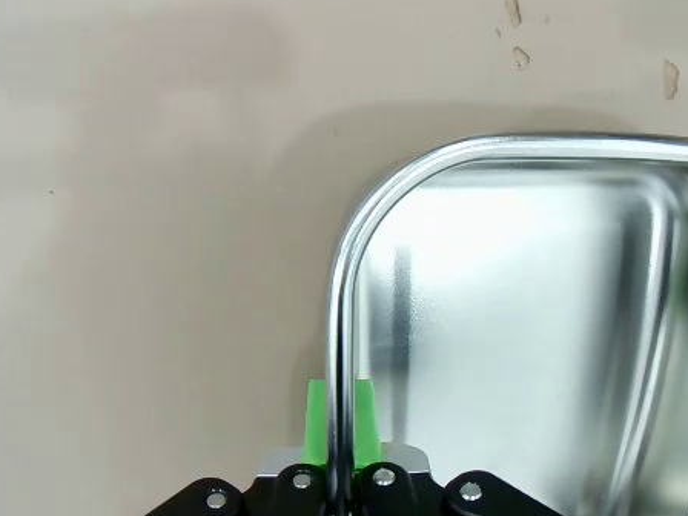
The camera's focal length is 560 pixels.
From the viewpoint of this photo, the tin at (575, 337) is 16.3 cm away.
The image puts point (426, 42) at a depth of 13.8 cm.
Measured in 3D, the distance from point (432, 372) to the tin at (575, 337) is 4.7 cm.
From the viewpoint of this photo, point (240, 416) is 16.2 cm away.
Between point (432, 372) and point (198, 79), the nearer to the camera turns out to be point (198, 79).
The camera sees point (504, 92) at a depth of 14.4 cm.
